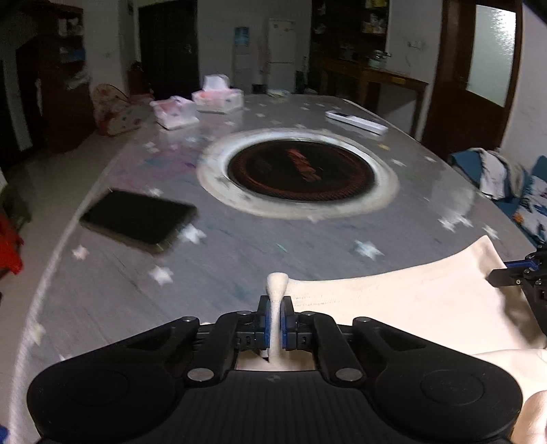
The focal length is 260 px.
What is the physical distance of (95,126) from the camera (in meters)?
2.853

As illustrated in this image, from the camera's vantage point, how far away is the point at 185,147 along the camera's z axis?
1.455 ft

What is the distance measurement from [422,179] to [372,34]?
330.3cm

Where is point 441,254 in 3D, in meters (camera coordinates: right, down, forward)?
(0.189, 0.016, 0.245)

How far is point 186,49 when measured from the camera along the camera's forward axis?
335.2cm

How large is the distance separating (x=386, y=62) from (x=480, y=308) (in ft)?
9.815

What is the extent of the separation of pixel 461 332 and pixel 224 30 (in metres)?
5.019

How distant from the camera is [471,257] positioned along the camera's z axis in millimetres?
221

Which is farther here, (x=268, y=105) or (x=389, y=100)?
(x=389, y=100)

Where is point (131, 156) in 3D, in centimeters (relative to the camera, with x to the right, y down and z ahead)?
(-28.4, -16.6, 42.7)

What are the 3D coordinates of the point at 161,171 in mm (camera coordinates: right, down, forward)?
(-182, -109, 368)

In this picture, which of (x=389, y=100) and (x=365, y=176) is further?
(x=389, y=100)

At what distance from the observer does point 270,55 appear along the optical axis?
3442mm

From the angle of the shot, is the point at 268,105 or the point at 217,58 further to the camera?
the point at 217,58

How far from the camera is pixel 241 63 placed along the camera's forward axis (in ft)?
12.217

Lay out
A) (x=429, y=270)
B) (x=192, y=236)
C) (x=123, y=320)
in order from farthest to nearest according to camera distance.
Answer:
(x=192, y=236), (x=429, y=270), (x=123, y=320)

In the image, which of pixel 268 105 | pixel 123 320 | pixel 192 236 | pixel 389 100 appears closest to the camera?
pixel 123 320

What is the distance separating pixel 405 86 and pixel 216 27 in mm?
3539

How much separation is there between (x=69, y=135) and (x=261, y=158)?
3609 millimetres

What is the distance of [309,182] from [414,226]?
0.513 feet

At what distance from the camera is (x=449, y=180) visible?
15.28 inches

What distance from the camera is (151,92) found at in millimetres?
3509

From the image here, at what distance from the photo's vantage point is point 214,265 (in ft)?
0.749
